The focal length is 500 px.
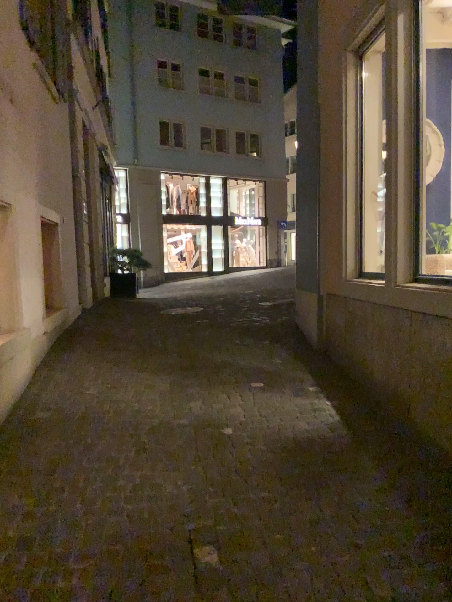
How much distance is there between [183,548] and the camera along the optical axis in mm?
2166

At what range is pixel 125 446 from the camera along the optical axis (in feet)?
10.1

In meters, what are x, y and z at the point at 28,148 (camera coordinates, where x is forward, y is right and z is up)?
(4.42, -1.74, 1.30)

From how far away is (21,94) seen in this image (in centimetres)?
421

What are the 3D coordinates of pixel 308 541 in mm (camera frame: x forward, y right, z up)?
(2193, 366, -1083)

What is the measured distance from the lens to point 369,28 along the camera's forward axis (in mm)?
3746

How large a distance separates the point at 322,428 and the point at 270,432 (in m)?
0.35

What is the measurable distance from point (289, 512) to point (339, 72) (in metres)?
3.75

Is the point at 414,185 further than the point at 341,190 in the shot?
No

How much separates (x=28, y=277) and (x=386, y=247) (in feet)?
9.82

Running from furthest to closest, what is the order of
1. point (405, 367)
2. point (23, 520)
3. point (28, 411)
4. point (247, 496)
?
1. point (28, 411)
2. point (405, 367)
3. point (247, 496)
4. point (23, 520)

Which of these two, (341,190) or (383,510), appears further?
(341,190)

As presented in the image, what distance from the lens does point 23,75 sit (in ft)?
14.2

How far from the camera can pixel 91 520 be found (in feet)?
7.66

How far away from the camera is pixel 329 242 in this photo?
4812mm

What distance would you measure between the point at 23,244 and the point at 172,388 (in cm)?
175

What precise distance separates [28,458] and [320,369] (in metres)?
2.65

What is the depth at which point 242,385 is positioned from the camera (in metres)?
4.22

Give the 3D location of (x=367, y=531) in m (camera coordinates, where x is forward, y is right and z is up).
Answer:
(2.23, 0.63, -1.06)

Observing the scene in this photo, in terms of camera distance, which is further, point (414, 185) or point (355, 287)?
point (355, 287)

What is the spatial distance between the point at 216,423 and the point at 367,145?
272cm

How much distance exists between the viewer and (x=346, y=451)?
299cm

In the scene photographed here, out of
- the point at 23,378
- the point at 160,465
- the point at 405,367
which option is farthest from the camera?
the point at 23,378
